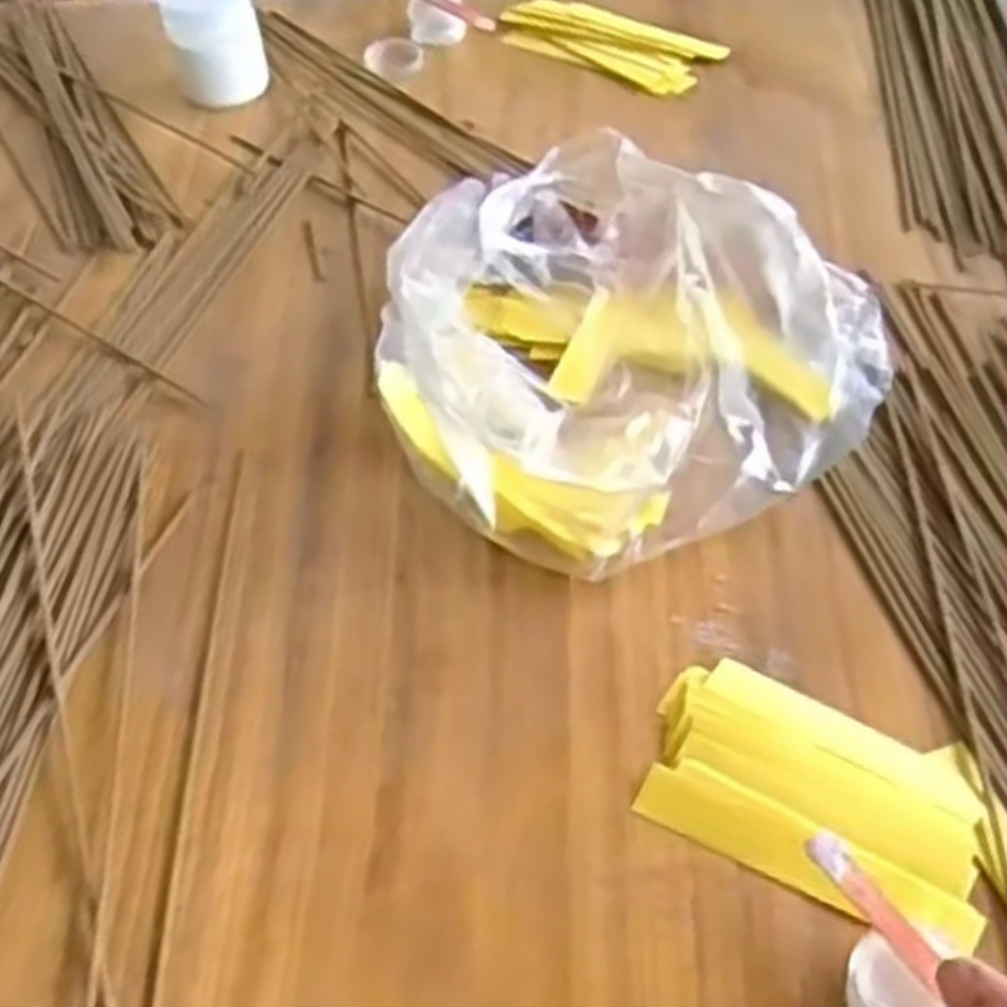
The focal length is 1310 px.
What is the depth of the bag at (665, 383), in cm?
58.6
